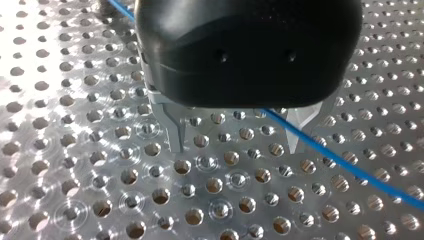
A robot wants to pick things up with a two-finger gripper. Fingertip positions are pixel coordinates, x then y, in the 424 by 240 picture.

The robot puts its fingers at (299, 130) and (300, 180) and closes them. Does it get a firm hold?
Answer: Yes

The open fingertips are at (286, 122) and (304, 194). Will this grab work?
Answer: Yes

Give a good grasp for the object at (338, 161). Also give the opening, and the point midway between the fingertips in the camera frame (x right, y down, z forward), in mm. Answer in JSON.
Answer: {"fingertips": [[270, 140], [345, 159]], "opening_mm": 44, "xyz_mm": [53, 12, 174]}

